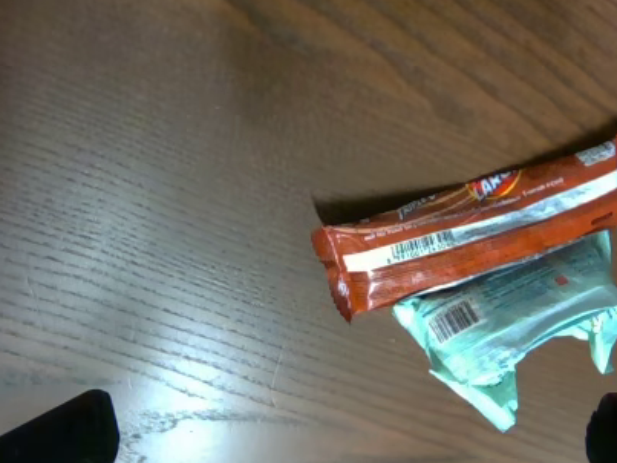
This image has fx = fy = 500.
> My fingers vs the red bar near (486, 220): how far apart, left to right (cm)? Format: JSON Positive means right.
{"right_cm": 6.7}
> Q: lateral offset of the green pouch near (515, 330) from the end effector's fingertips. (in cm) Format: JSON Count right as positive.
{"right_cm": 8.0}
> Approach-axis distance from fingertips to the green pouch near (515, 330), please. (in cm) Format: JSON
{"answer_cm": 12.6}
